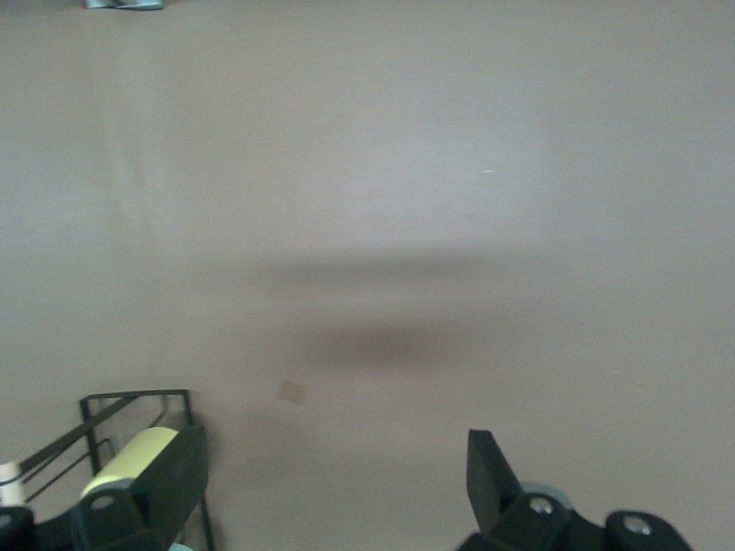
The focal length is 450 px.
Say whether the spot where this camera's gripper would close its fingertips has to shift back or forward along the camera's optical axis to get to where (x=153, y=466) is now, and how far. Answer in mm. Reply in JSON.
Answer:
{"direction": "back", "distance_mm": 42}

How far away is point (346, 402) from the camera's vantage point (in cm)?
49.9

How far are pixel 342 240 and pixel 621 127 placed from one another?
30.1 centimetres

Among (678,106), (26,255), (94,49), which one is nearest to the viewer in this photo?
(678,106)

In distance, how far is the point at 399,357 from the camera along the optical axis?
0.49 meters

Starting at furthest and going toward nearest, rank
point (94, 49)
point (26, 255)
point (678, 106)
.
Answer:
point (26, 255)
point (94, 49)
point (678, 106)

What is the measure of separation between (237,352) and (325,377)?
0.10 metres

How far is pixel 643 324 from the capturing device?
1.500ft

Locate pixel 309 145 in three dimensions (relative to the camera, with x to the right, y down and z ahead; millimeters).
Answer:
(-64, -138, 465)

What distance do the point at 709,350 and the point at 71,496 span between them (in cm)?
75.5

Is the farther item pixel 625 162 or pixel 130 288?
pixel 130 288

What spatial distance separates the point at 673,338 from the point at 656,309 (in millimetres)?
36

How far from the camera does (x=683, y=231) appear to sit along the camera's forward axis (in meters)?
0.44

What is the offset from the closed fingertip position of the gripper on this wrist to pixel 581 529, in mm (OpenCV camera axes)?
(60, -1, -61)

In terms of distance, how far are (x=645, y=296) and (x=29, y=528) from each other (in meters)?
0.51

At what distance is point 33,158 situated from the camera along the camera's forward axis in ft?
1.62

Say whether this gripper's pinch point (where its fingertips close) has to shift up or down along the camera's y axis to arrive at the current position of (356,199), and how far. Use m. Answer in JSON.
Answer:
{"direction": "up", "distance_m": 0.142}

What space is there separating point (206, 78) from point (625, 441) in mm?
592

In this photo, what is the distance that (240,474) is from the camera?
0.52 meters

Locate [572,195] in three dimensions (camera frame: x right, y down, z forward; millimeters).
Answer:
(204, -83, 447)

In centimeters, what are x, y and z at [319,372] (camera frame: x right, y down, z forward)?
(-5.6, 10.6, 49.7)

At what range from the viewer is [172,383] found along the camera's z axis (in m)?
0.52

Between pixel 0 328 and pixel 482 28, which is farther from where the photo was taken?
pixel 0 328

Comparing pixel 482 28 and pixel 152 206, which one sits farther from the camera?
pixel 152 206

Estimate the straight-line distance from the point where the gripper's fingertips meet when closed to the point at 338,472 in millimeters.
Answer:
385

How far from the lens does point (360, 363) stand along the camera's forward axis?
1.611 feet

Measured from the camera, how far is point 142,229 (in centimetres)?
49.3
